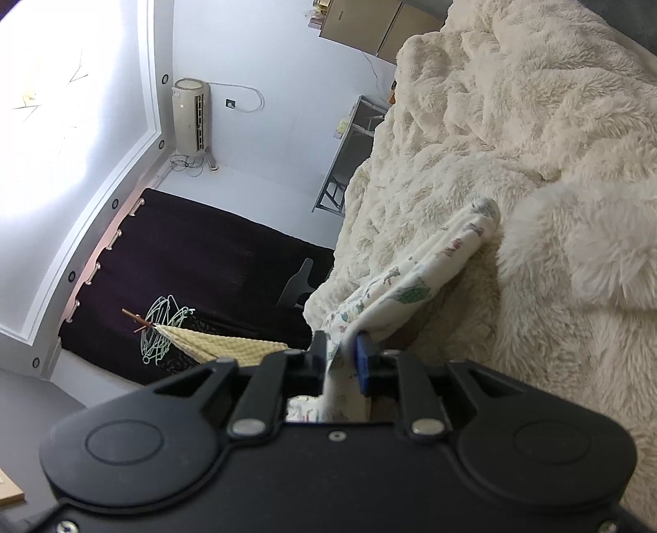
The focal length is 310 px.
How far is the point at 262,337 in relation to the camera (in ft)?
6.138

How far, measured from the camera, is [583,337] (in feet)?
0.400

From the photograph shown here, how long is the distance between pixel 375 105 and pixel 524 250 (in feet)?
7.441

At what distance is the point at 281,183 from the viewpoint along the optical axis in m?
3.123

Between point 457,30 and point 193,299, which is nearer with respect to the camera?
point 457,30

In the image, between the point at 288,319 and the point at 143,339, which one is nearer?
the point at 143,339

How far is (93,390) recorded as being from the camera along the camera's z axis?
1.742 meters

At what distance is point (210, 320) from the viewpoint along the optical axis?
1.775 metres

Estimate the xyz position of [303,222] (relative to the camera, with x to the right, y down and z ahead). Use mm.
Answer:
(-347, -451, 2937)

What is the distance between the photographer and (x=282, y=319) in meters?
2.223

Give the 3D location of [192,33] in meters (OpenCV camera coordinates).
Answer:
(-1.214, -1.954, 1.734)

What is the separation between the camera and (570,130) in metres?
0.192

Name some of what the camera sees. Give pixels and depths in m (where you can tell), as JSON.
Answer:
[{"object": "yellow checked cloth", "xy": [222, 345], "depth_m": 1.650}, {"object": "standing air conditioner", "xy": [191, 115], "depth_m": 2.425}, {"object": "black curtain", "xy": [185, 254], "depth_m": 2.353}, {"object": "blanket", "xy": [534, 123], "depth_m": 0.250}, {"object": "garment", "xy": [419, 279]}]

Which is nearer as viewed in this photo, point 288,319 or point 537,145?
point 537,145

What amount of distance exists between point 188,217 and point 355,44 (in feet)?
6.770

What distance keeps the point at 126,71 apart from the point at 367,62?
2066mm

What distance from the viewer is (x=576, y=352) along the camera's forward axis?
12.3 cm

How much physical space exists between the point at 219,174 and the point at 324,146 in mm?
1263
